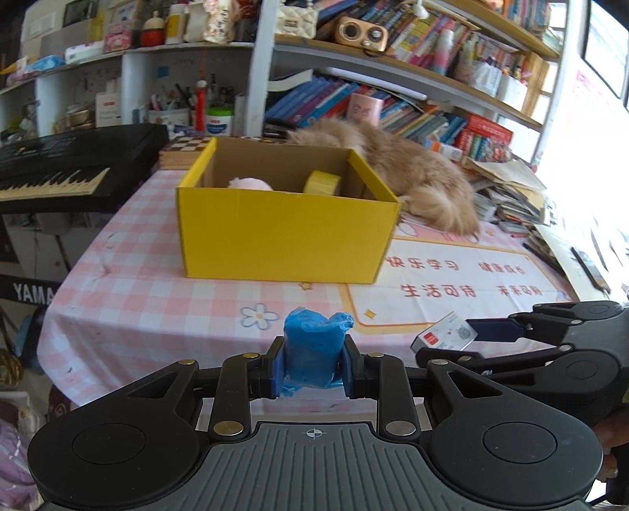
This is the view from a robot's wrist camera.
> Camera-to-point (x=461, y=241) range? In millimetres, please.
537
> Camera-to-blue wad at (x=313, y=349) range? In millimetres, please.
123
> Camera-to-point (x=544, y=340) range? In millimetres, please.
158
> Camera-to-point (x=422, y=289) range? In millimetres, please.
392
> Camera-to-point (x=327, y=188) range? In millimetres, please.
422
> Camera-to-point (x=466, y=235) range? In millimetres, please.
566
> From where this photo was taken, how far away is point (x=183, y=93)? In millimetres, please.
747
